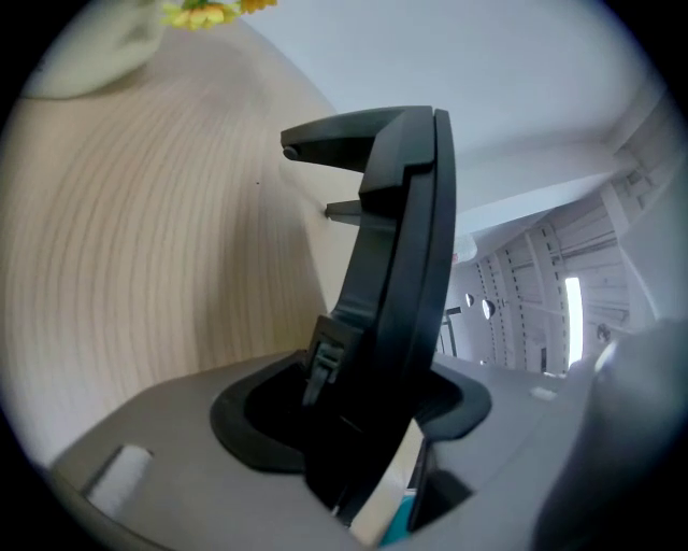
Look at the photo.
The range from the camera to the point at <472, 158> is 57.8 cm.
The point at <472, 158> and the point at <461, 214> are 29.8 cm apart.
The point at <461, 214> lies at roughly 68.1 cm from the camera.
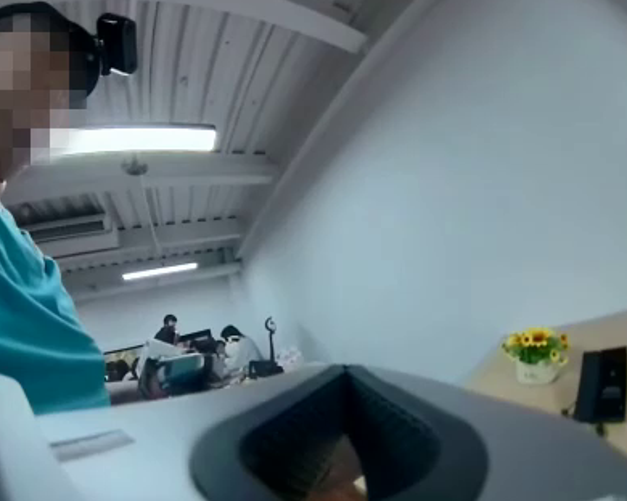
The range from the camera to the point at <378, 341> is 168.2 cm.
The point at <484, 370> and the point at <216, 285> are 473.0 cm apart.
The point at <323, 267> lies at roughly 215.1 cm from the camera.
